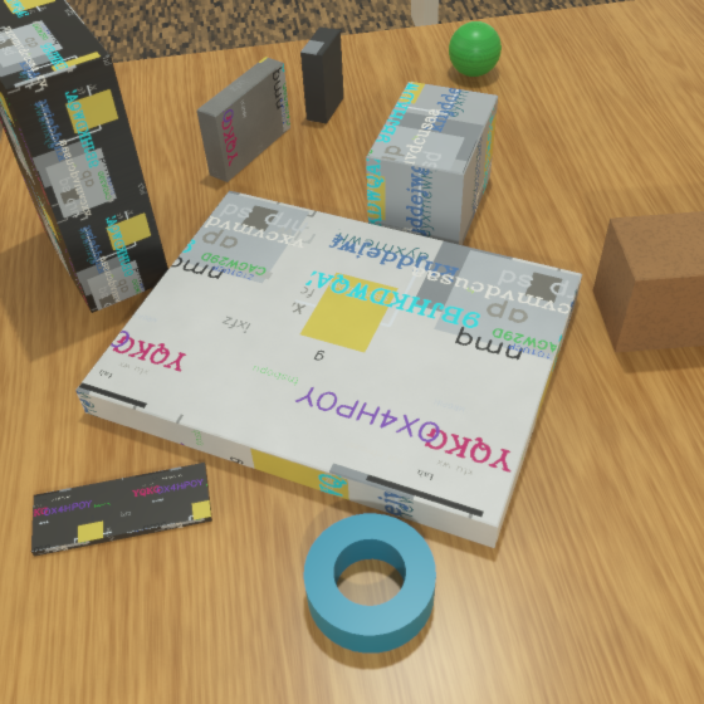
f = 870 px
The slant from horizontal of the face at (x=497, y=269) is 0°.
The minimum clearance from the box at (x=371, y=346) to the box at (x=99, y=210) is 0.8 cm.
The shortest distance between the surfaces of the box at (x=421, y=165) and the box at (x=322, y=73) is 7.4 cm.
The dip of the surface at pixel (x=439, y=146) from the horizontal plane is 0°.
